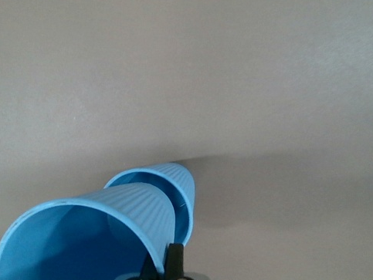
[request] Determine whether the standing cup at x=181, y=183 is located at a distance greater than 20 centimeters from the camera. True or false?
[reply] true
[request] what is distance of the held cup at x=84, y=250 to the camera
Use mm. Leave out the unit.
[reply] 188
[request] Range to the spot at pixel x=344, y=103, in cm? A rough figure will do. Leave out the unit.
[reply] 30
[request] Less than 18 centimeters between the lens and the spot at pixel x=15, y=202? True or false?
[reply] false
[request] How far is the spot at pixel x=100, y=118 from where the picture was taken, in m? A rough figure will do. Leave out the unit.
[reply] 0.34
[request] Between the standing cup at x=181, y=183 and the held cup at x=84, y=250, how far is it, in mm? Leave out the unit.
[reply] 109
